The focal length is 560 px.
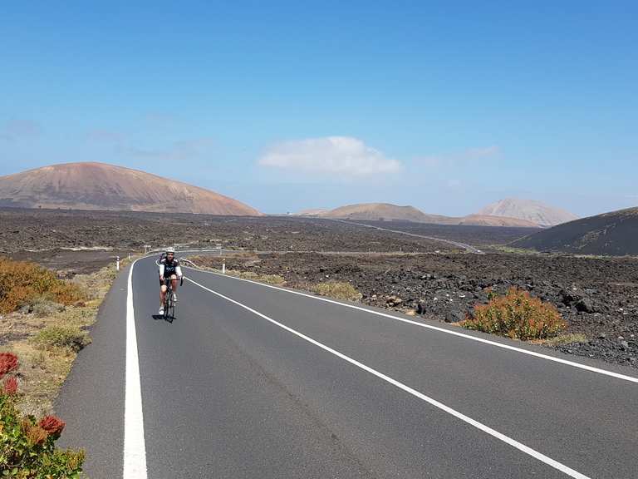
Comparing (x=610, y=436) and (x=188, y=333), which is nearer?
(x=610, y=436)

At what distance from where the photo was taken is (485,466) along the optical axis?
509 centimetres

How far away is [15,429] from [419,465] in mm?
3356

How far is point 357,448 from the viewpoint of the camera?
5.55 meters

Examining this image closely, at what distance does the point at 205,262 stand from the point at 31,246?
28222 mm

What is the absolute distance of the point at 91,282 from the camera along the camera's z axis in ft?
96.0

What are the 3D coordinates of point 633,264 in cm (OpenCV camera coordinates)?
(2876, 232, 5125)

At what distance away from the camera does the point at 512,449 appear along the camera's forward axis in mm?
5500

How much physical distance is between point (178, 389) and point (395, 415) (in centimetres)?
309

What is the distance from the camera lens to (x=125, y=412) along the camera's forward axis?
6.68m

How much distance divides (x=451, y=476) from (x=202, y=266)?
1752 inches

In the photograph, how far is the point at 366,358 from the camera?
32.4ft

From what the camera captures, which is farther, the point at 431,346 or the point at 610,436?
the point at 431,346

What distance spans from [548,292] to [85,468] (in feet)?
75.0

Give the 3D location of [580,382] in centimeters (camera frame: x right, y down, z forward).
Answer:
(374, 204, 802)

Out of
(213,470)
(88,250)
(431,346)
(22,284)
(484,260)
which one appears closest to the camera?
(213,470)

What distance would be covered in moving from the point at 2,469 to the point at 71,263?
51.4m

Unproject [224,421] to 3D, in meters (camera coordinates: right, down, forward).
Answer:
(-1.07, 2.07, 6.38)

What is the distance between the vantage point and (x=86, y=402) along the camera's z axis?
7.12 metres

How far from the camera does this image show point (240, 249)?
3098 inches

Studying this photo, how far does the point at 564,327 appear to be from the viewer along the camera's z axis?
45.5 feet

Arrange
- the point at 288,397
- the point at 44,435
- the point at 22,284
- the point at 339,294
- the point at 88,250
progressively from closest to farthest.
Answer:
the point at 44,435, the point at 288,397, the point at 22,284, the point at 339,294, the point at 88,250

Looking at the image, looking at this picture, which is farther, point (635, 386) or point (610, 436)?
point (635, 386)
